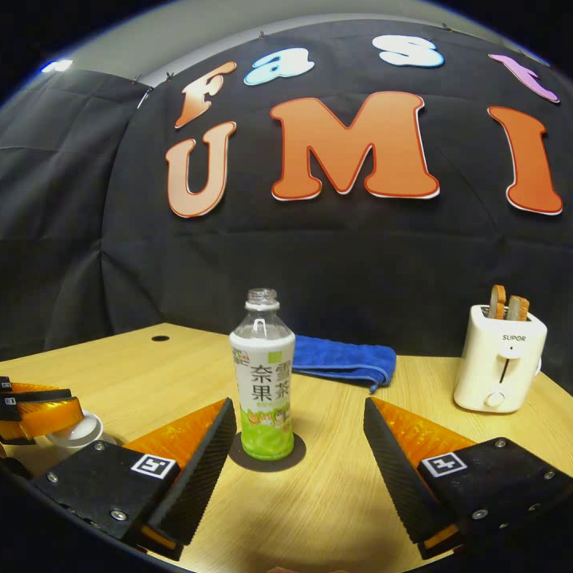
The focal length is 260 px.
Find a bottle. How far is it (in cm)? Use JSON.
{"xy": [260, 337], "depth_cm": 20.1}
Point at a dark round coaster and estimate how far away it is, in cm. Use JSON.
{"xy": [253, 464], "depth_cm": 22.4}
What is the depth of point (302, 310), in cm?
60.0
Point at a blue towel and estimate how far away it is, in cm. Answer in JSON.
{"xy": [328, 359], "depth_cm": 47.8}
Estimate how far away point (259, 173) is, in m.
0.574
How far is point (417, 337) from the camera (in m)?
0.519
